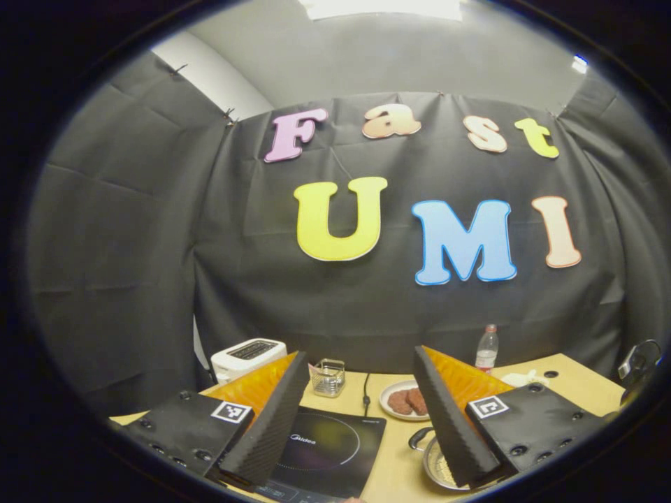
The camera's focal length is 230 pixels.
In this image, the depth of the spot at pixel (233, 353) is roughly 49.3 cm.
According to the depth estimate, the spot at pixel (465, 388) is 7.6 cm from the camera.
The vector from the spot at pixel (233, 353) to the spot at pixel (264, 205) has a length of 63.0 cm.
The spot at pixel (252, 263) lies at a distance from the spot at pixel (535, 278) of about 102.7 cm.
